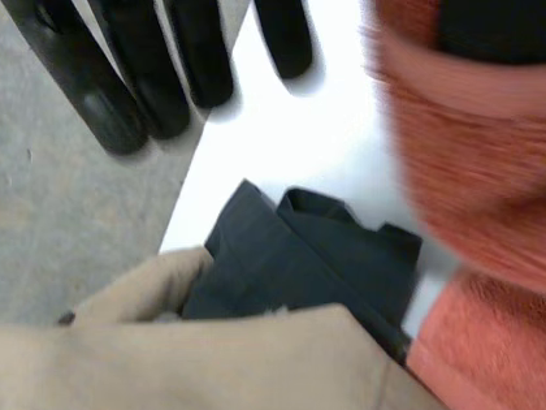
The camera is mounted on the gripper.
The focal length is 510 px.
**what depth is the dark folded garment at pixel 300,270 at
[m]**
0.233

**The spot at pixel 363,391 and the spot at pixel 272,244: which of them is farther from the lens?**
spot at pixel 272,244

